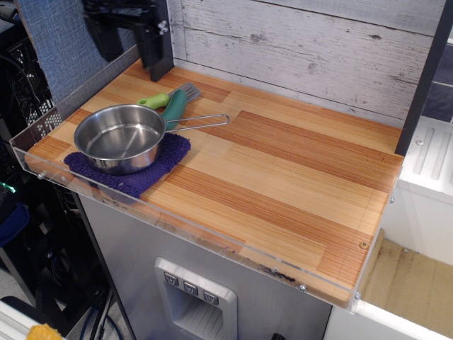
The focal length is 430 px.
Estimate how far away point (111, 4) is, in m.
0.402
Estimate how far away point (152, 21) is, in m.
0.406
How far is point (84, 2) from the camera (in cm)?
43.5
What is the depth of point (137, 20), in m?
0.404
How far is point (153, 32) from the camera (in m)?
0.409
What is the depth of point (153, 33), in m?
0.409
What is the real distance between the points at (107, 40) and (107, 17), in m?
0.029
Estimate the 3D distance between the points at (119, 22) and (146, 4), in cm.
4.7
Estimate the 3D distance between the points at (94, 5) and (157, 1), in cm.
8.4
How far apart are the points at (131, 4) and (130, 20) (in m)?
0.021
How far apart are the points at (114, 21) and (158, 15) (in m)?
0.054
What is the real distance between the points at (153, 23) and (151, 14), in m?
0.009
